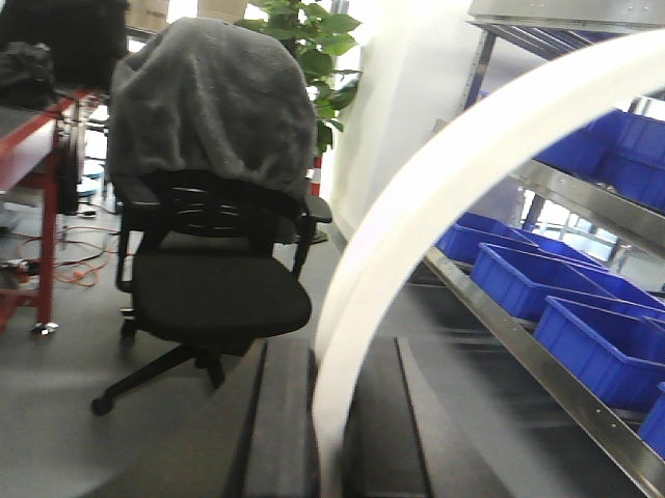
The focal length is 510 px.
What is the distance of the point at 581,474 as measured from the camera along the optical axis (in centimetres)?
163.4

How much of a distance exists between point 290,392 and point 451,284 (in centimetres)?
211.3

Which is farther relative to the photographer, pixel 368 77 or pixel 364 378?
pixel 368 77

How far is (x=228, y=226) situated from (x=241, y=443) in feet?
5.45

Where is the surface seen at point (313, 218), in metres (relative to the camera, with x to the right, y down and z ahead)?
(-0.022, -0.021, 1.553)

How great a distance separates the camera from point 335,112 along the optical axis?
2923mm

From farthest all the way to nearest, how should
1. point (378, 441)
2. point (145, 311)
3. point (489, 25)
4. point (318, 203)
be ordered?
point (489, 25), point (318, 203), point (145, 311), point (378, 441)

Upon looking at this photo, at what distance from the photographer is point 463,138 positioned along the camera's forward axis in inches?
3.14

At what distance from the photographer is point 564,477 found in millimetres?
1601

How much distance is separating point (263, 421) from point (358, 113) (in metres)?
2.74

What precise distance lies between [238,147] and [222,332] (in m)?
0.65

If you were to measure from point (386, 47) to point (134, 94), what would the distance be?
4.507 ft

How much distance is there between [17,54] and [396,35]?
61.87 inches

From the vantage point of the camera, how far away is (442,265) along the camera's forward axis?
2200mm

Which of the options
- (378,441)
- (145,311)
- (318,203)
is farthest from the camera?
(318,203)

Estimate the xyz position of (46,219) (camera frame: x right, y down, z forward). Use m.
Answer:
(-0.860, -0.019, 1.635)

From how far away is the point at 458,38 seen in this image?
234.4cm

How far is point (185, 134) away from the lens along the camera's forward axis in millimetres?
1629

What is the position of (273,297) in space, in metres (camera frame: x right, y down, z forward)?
(-0.132, 0.203, 1.460)

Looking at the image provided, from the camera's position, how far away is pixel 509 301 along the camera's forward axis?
183.0 cm

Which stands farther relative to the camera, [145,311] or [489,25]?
[489,25]

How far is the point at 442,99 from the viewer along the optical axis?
2.43m

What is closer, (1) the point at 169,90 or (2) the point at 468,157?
(2) the point at 468,157
